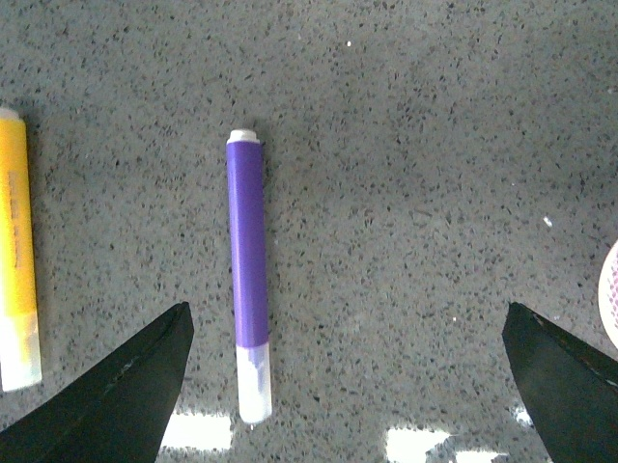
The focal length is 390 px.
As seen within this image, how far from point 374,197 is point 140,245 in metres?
0.114

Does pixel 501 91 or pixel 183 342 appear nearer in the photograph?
pixel 183 342

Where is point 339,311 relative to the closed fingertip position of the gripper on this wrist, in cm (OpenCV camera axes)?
(0.5, 1.3, 8.1)

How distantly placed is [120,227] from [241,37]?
108 millimetres

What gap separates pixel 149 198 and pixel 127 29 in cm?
8.2

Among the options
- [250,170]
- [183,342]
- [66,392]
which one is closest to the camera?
[66,392]

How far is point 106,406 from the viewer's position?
2.55 inches

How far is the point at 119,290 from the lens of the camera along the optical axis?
187 millimetres

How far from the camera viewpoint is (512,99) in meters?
0.176

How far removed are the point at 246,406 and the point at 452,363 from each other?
99 millimetres

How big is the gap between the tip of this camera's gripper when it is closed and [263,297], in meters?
0.082

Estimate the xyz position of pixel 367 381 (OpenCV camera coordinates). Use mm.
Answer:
(28, 68, 182)

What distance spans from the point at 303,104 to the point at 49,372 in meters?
0.181

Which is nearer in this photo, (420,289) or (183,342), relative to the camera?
(183,342)

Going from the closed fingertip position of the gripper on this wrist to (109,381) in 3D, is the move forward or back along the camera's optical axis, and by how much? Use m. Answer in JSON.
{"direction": "back", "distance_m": 0.032}

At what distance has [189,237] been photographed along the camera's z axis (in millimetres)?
185

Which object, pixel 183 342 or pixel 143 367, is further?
pixel 183 342

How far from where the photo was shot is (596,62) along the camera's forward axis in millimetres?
173

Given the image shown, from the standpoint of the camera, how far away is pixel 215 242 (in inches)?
7.25

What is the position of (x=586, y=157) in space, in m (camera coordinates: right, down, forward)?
(0.127, -0.036, 0.174)

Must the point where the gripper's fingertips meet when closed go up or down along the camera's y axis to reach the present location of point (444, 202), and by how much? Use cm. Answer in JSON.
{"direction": "up", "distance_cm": 3.8}

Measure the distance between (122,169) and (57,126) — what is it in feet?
0.128

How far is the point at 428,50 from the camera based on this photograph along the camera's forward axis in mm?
177

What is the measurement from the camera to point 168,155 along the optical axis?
0.184 meters

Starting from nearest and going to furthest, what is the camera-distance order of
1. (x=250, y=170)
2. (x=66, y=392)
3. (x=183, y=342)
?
(x=66, y=392) → (x=183, y=342) → (x=250, y=170)

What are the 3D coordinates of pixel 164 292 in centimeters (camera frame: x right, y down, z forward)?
(-7.0, 2.7, 18.6)

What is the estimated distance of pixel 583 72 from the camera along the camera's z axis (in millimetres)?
174
